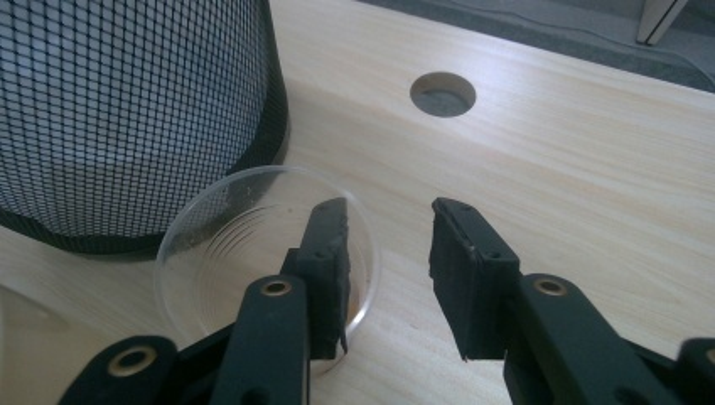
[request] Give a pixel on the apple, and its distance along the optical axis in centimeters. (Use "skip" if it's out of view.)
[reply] skip
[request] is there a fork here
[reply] No
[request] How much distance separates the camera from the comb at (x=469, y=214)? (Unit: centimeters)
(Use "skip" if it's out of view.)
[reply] skip
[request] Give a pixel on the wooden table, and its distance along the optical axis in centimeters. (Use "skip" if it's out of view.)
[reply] (x=592, y=169), 24.3 centimeters
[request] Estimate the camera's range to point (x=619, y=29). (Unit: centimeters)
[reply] 126.6 centimeters
